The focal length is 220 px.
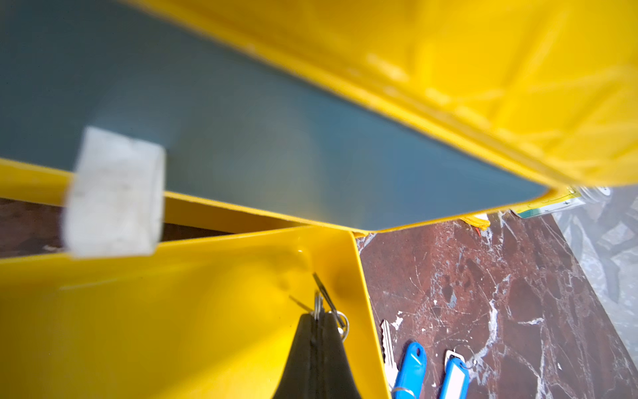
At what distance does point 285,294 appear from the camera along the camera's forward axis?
0.154 meters

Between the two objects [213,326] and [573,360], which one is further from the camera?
[573,360]

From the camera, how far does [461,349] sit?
8.33 inches

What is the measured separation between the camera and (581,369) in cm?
28.1

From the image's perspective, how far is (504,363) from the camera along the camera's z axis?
0.751 ft

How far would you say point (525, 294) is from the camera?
28.5cm

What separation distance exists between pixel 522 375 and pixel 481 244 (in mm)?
128

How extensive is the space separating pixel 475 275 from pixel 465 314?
0.049 metres

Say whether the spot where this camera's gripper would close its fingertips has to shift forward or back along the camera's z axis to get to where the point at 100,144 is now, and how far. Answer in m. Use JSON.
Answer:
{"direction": "back", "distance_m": 0.050}

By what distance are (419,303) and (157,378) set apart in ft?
0.657

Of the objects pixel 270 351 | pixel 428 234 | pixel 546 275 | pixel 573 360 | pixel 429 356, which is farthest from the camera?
pixel 546 275

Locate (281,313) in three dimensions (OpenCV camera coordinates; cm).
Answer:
(-2.4, 7.2, 14.9)

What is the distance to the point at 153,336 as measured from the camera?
11.8cm

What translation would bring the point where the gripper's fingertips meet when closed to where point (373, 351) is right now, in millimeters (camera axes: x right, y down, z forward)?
(30, 27, 25)

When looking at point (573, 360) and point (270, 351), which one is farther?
point (573, 360)

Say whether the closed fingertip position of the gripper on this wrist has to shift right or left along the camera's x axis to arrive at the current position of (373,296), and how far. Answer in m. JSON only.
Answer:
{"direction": "right", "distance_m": 0.048}

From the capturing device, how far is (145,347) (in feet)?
0.379

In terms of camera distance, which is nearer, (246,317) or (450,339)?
(246,317)

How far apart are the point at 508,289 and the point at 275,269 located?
0.294 m

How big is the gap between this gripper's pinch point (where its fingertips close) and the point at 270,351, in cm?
6.6

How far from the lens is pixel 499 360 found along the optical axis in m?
0.228

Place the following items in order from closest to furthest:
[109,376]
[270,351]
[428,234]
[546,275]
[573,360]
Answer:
[109,376]
[270,351]
[428,234]
[573,360]
[546,275]

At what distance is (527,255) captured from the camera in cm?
31.6

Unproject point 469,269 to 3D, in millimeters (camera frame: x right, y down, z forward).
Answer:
(173, 76, 254)

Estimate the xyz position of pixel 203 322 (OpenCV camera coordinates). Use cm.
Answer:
(-6.6, 6.7, 12.9)

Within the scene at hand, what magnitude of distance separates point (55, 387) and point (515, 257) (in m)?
0.436

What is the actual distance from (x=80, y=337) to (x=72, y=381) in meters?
0.017
